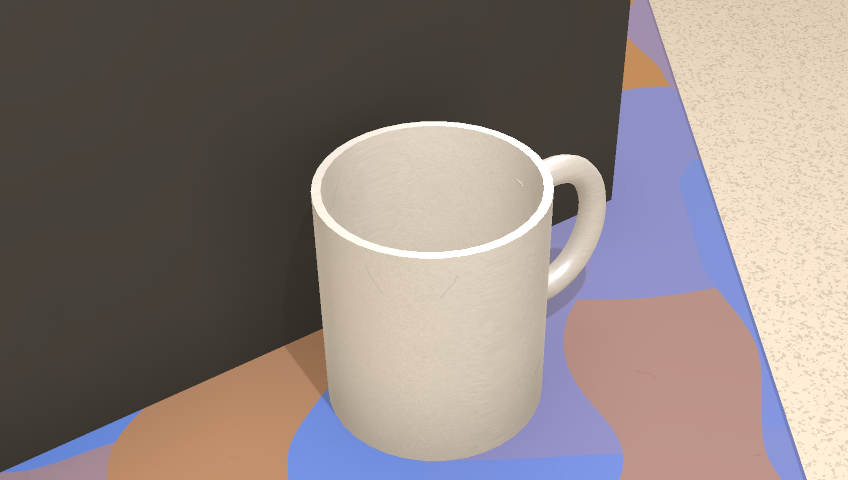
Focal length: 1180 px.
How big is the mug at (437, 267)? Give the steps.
Actual size ≈ 11.4 cm
Edge pixels: (382, 450), (480, 126)
Apparent size = √((480 - 382)² + (450 - 126)²) = 338 px
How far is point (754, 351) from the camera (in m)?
0.434
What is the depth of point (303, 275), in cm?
42.8
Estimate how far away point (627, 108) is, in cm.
57.4
